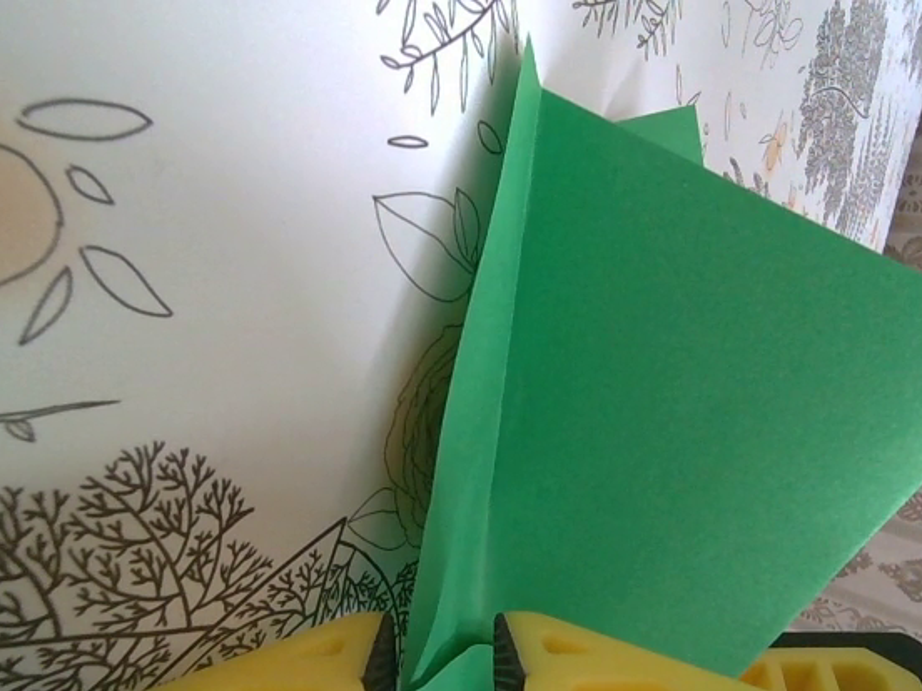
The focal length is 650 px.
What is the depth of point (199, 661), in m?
0.082
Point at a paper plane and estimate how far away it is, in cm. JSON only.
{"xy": [645, 384], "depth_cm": 10.7}
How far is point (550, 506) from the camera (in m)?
0.115
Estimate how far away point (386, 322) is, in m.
0.093
